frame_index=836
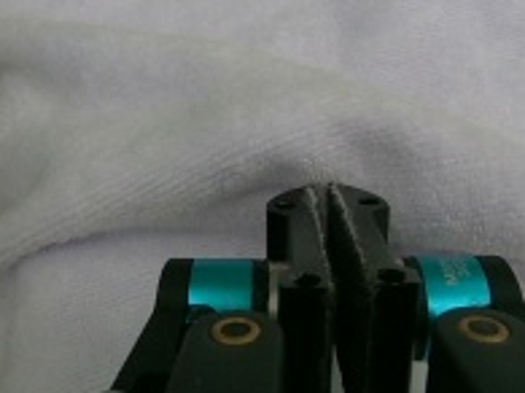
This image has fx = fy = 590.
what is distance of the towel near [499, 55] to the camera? Approximately 17cm.
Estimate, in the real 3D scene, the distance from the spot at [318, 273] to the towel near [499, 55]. Approximately 12cm.
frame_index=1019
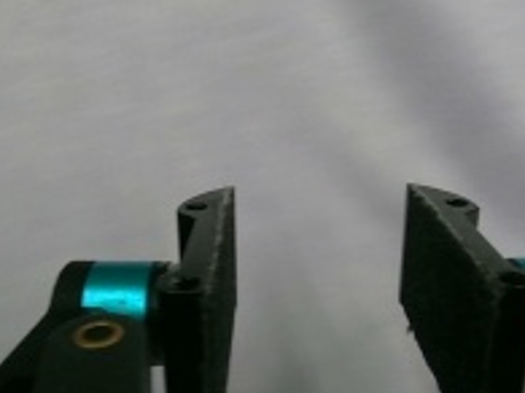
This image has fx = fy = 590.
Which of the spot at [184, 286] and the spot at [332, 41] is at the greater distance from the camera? The spot at [332, 41].
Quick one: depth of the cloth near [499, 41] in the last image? Approximately 20cm.
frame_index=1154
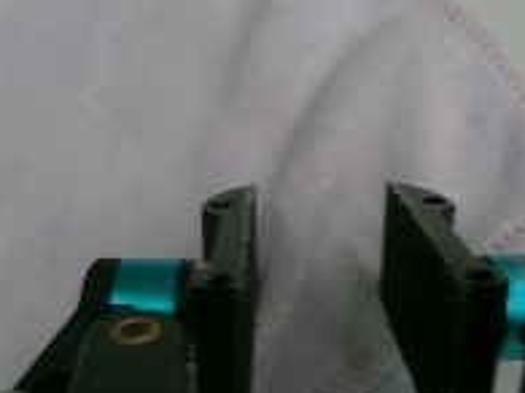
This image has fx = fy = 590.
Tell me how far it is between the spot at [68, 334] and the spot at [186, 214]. Approximately 4cm.
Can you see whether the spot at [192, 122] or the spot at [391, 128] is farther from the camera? The spot at [192, 122].
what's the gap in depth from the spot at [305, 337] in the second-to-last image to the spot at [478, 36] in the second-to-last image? Approximately 6cm.
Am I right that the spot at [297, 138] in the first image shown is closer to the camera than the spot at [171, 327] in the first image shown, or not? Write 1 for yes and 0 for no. 0
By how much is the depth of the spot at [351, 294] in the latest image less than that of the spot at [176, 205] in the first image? 5cm.
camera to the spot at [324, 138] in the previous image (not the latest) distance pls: Approximately 17cm.
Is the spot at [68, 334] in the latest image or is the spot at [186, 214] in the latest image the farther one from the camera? The spot at [186, 214] in the latest image.
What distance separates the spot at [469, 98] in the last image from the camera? Approximately 11cm.
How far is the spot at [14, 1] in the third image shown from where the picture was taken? Approximately 15cm.
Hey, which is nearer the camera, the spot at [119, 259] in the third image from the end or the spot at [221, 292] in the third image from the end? The spot at [221, 292] in the third image from the end.
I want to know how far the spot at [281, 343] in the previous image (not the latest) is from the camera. Approximately 14cm.
